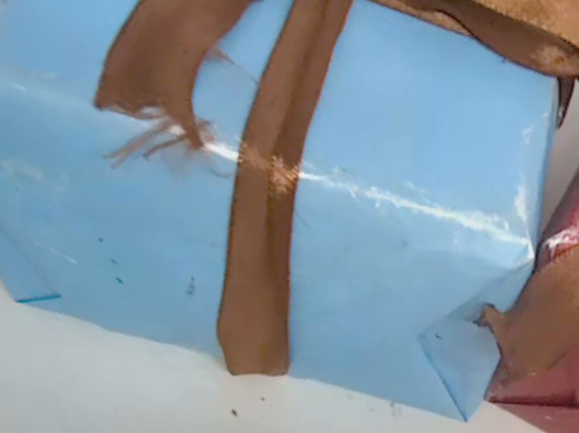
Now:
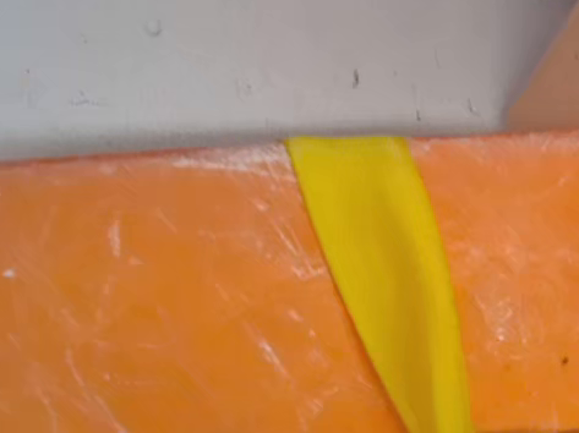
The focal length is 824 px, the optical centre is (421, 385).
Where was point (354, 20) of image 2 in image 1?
out of view
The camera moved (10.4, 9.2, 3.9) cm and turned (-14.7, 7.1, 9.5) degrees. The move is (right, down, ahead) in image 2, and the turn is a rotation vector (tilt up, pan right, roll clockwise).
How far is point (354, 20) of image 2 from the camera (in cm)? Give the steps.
Match in image 1: out of view, so can't triangulate
Estimated depth ~ 23.8 cm
